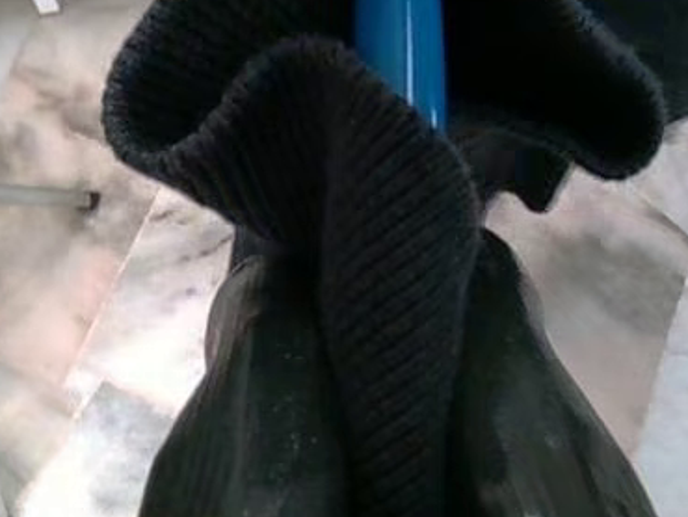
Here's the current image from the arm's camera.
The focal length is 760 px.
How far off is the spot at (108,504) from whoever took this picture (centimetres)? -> 76.4 cm
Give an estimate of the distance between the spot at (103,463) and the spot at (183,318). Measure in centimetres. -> 18.6 cm
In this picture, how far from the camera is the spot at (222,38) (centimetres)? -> 7.3 cm
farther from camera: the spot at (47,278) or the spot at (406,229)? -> The spot at (47,278)
